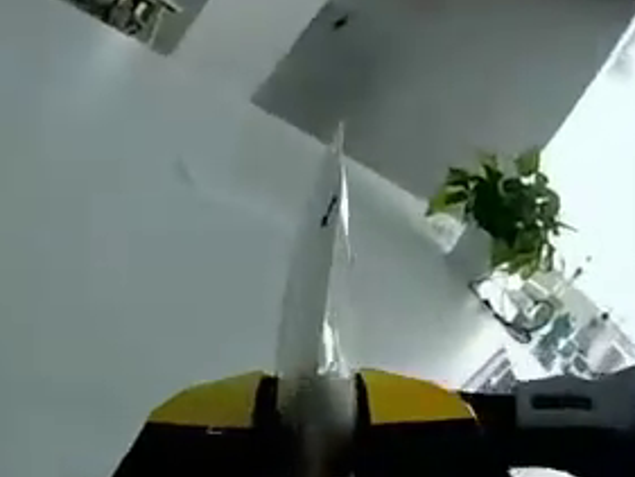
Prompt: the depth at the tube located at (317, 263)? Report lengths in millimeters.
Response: 120 millimeters

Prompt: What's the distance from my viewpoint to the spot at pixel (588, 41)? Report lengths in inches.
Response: 90.2 inches

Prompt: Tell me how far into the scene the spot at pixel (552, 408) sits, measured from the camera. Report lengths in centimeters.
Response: 16.3 centimeters

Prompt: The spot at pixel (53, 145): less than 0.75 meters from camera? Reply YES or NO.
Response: YES

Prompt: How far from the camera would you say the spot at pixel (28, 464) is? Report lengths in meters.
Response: 0.184 meters

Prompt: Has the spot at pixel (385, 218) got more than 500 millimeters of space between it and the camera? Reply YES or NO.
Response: YES

